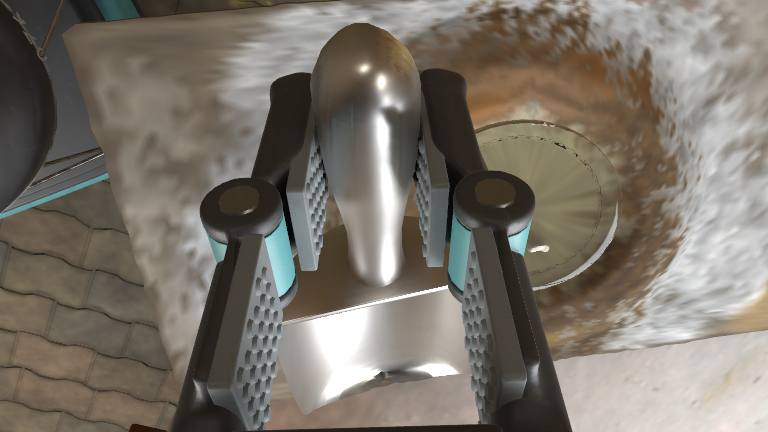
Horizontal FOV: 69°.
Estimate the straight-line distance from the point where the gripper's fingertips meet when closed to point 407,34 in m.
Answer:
0.15

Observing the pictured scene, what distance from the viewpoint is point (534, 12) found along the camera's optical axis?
27.2 centimetres

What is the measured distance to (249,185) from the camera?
10.6 centimetres

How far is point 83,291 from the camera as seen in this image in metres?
1.22

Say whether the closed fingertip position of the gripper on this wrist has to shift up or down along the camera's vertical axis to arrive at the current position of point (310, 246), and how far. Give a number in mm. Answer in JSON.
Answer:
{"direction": "down", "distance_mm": 23}

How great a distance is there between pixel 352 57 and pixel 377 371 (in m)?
0.22

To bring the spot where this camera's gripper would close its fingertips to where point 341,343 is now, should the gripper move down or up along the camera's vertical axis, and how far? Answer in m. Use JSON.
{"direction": "down", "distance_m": 0.071}

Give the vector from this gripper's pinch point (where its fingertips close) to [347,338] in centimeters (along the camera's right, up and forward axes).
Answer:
(-1.2, -6.9, 10.6)

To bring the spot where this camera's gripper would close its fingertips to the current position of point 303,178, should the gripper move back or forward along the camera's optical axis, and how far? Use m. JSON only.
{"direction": "back", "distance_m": 0.027}

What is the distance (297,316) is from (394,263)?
33 mm

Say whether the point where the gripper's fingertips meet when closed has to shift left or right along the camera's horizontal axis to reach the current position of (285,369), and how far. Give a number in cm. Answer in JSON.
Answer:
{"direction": "left", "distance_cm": 3.0}

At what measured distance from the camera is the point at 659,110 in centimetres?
29.4

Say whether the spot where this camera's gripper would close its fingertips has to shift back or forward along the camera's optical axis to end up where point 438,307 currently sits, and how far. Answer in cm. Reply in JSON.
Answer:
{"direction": "forward", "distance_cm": 9.1}

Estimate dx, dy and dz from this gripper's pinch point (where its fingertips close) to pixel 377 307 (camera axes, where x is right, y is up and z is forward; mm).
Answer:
(1, -55, 100)

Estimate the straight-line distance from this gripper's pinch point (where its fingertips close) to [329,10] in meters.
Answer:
0.15

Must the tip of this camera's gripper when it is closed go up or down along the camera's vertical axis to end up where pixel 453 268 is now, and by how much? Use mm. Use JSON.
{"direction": "down", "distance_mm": 27}

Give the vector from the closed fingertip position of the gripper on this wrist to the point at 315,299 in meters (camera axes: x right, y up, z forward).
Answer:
(-0.017, -0.042, 0.034)

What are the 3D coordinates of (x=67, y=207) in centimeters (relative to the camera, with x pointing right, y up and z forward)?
(-63.7, 1.7, 112.8)

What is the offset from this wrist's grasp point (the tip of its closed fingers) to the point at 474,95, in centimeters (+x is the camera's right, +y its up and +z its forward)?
(4.8, 4.3, 14.0)
